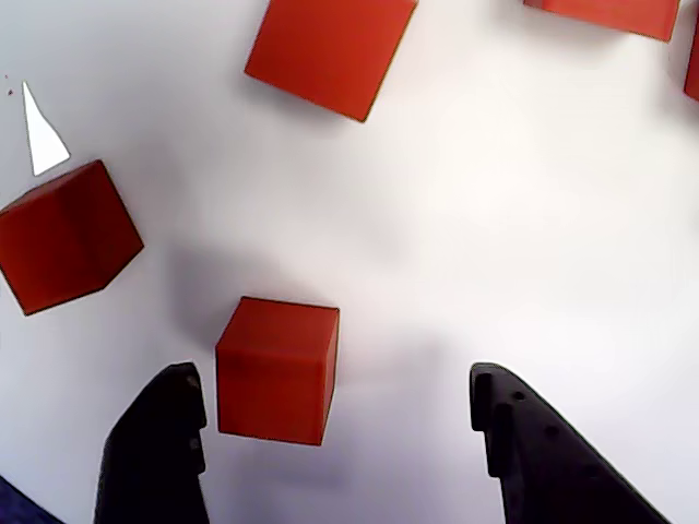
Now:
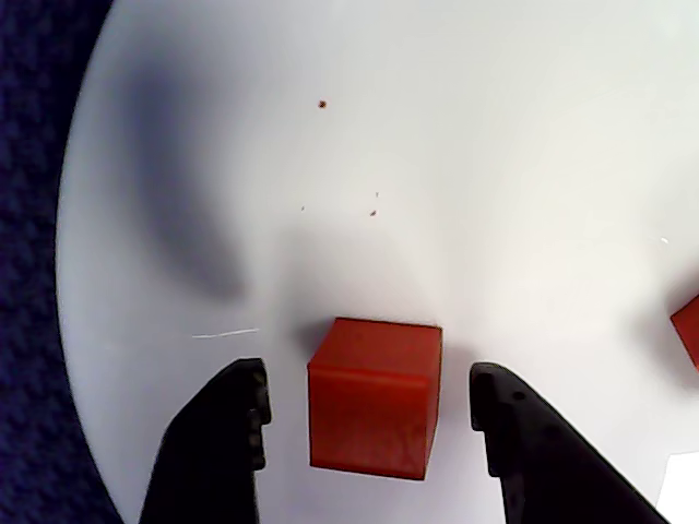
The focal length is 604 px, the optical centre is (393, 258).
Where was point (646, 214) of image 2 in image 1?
out of view
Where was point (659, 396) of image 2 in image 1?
[384, 120]
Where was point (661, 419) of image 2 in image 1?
[404, 143]
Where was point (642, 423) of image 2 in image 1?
[385, 154]
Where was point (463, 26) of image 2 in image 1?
out of view
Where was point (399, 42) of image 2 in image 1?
out of view
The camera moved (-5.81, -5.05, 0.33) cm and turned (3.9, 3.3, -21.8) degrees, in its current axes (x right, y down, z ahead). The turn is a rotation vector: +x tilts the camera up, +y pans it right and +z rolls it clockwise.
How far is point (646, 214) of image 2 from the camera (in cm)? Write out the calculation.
Same point in image 1: out of view, so can't triangulate
Depth ≈ 10.7 cm
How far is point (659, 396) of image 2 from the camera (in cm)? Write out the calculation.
Same point in image 1: (384, 120)
Lens distortion: too large to triangulate
Depth ≈ 11.7 cm
